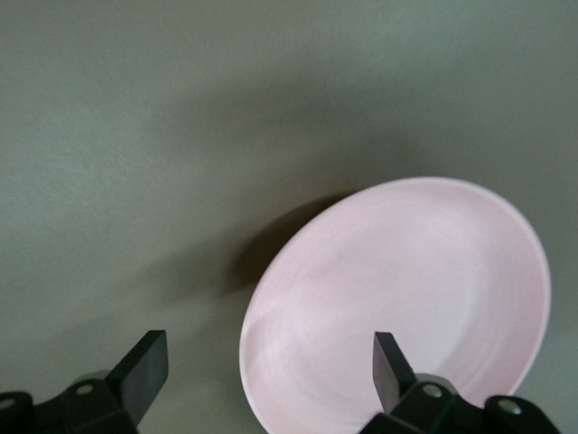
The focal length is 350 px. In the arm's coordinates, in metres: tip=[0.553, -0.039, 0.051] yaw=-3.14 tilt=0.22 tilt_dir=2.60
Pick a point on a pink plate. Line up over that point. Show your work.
Pink plate: pixel (406, 298)
Where the gripper would land: (259, 311)
Gap right in the picture ≈ 0.102 m
Gap up in the picture ≈ -0.008 m (measured in the arm's xy plane; from this camera angle, the point appears above the landing spot)
Picture right, in the arm's axes = (cos(yaw), sin(yaw)) = (cos(-3.14), sin(-3.14)) = (-1.000, -0.002)
Picture up, in the arm's axes = (-sin(yaw), cos(yaw)) = (0.002, -1.000)
Move = gap right * picture right + gap up * picture up = 0.102 * (-1.000, -0.002) + (-0.008) * (0.002, -1.000) = (-0.102, 0.008) m
Target = tip + move = (0.553, -0.039) + (-0.102, 0.008) = (0.451, -0.031) m
Length of the move = sqrt((-0.102)^2 + 0.008^2) = 0.102 m
Already lined up (within 0.02 m)? 0.102 >= 0.02, so no
